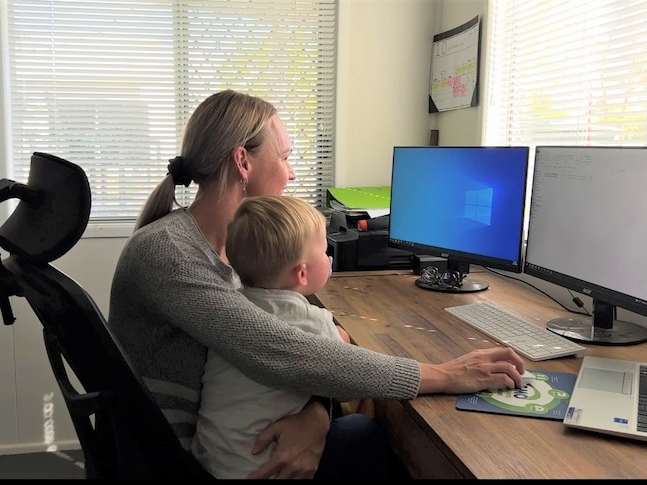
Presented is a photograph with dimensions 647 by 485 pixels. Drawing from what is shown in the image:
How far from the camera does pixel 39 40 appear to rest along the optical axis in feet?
8.04

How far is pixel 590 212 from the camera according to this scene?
4.92 feet

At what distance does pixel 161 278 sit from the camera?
116 centimetres

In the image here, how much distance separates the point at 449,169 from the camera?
2.00 m

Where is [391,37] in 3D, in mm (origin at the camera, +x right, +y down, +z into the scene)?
(291, -878, 2774)

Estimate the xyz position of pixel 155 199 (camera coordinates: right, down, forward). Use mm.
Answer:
(-366, -94, 1401)

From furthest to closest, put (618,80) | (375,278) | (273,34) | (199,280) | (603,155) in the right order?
(273,34)
(375,278)
(618,80)
(603,155)
(199,280)

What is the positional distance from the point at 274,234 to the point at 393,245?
3.45 ft

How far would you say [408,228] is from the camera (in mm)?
2167

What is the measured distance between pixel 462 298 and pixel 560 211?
45 cm

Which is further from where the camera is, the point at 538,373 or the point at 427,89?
the point at 427,89

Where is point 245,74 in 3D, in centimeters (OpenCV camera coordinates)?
(-32, -69, 264)

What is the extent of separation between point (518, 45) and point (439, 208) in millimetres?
720

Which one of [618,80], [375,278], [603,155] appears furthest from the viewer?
[375,278]

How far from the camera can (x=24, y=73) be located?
2451 mm

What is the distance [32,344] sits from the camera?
253 cm

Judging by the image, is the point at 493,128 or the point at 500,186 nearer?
the point at 500,186

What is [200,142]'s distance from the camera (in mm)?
1405

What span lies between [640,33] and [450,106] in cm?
102

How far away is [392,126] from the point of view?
9.30 ft

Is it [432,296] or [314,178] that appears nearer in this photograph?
[432,296]

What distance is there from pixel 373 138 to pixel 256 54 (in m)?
0.61

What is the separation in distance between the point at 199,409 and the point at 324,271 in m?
0.37
